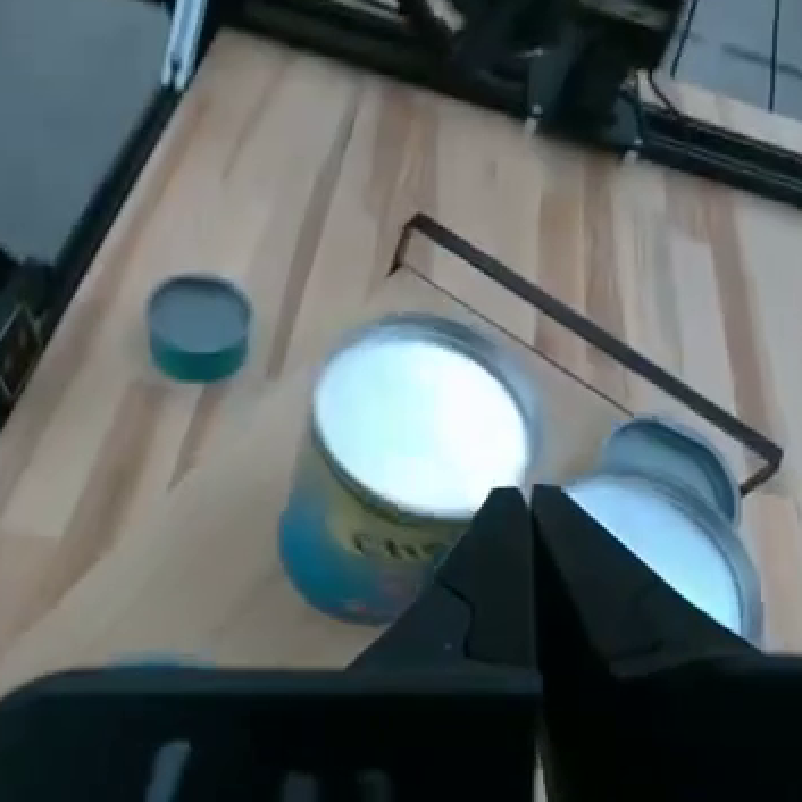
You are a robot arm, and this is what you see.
Looking at this photo, what's the depth of the can at (421, 439)? Give it in mm. No need to be exact.
Answer: 205
does the gripper's pointing line pass within 22 mm of the can at (421, 439)
Return a boolean.
Answer: False
